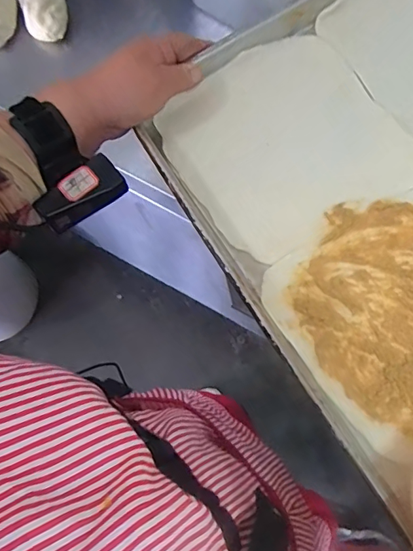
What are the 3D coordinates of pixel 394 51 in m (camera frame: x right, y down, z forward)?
(0.181, -0.213, 0.456)

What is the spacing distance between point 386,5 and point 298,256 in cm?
27.3

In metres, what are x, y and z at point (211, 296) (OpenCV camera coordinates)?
(0.015, 0.058, 1.248)

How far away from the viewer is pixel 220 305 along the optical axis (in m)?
1.26

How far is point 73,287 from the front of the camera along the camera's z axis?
1.38 m

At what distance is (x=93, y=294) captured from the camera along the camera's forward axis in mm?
1386

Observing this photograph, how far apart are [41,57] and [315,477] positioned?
3.592 feet

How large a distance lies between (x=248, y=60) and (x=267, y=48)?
22 millimetres

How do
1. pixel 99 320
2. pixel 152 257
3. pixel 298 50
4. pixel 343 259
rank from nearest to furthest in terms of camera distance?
pixel 343 259 → pixel 298 50 → pixel 152 257 → pixel 99 320

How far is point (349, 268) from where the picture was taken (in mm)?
393

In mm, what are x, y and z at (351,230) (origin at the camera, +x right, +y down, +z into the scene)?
(125, -38, 405)

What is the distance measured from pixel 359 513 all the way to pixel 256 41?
112.8cm

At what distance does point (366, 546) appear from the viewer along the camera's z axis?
946 millimetres

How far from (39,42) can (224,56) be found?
0.34 m

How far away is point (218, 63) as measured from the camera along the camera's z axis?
464 millimetres

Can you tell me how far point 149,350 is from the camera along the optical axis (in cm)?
143.5

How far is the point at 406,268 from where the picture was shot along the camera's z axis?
388mm

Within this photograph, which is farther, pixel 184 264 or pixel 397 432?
pixel 184 264

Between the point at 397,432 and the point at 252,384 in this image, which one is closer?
the point at 397,432

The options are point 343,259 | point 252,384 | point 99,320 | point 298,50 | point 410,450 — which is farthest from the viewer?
point 99,320

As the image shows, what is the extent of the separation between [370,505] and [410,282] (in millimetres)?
996

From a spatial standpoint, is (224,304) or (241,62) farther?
(224,304)

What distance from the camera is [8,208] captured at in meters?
0.38
